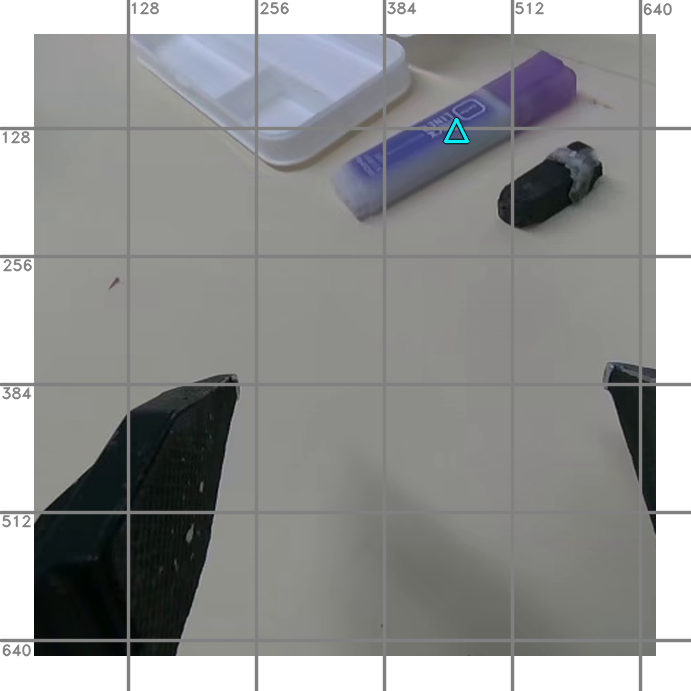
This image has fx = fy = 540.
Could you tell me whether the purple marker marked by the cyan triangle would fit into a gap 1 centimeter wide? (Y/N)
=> N
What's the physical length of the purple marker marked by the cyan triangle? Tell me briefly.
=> Best guess, 11.5 centimeters.
